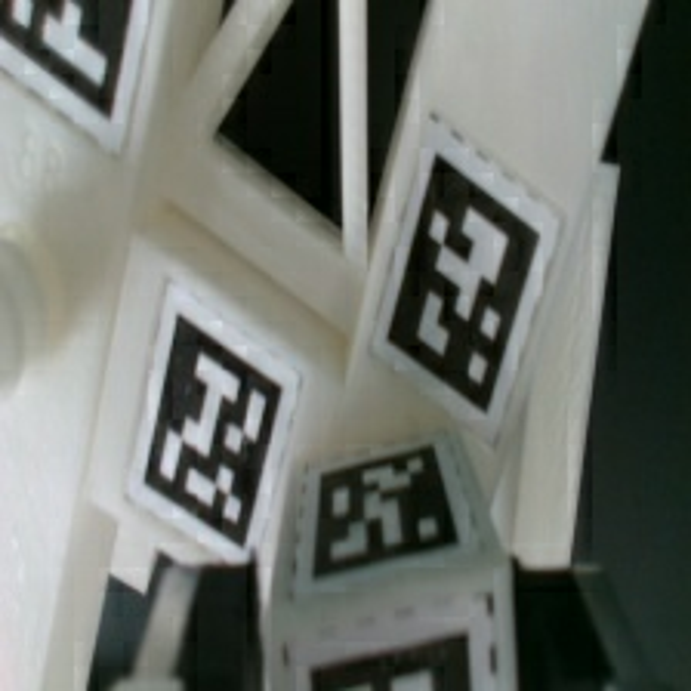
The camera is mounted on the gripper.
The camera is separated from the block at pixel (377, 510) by 3 in.
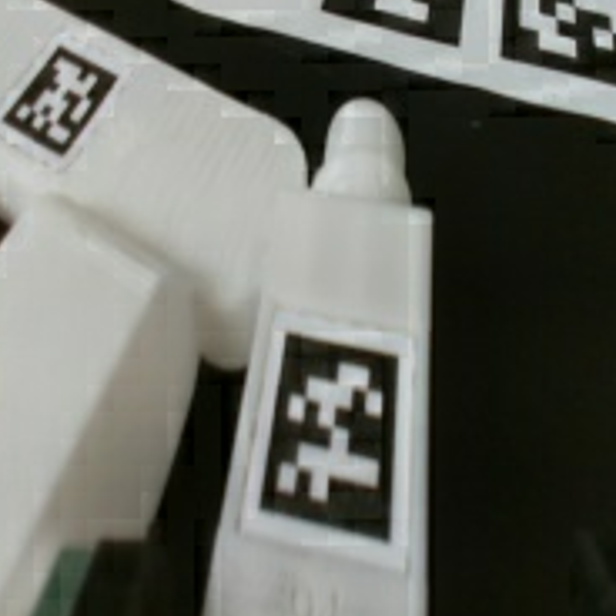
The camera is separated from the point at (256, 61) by 7 in.
